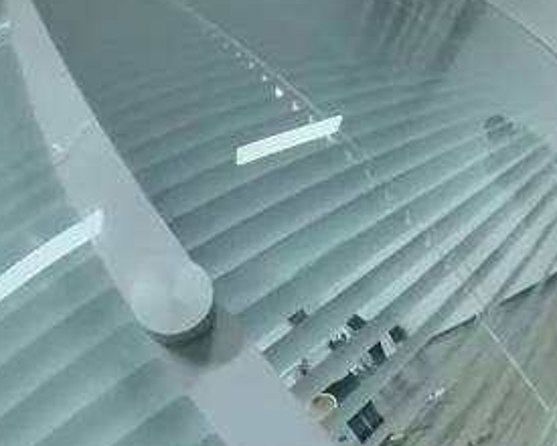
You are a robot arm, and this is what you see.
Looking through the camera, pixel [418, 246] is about 21cm away.
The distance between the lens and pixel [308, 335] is 16cm.
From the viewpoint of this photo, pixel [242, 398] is 10cm away.
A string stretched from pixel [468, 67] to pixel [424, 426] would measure 51cm.
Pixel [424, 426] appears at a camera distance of 13cm.
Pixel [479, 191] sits 26cm from the camera.
